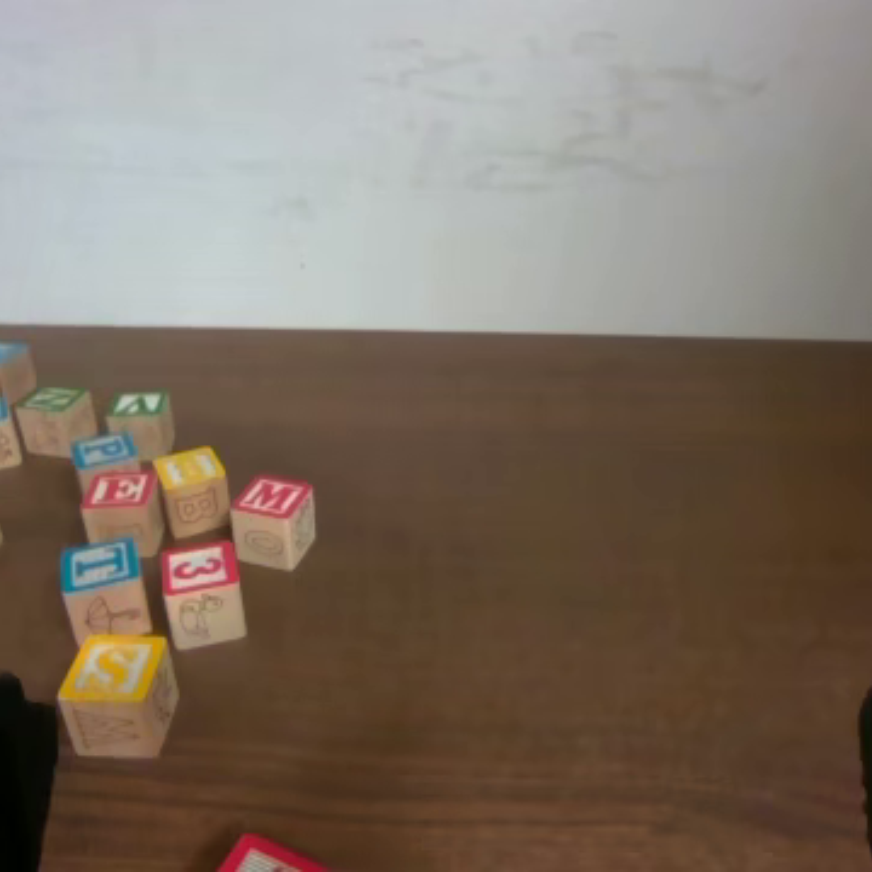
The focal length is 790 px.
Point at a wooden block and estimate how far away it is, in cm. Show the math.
Position in the image: (119, 693)
Edge pixels: (118, 635), (118, 756)
Size in pixels = 756 - 635 = 121 px
Real size ≈ 4.3 cm
Distance = focal length * real size / size in pixels = 790 * 4.3 / 121 = 28.1 cm
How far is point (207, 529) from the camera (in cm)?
40.1
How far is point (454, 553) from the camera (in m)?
0.390
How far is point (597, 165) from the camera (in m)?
0.570
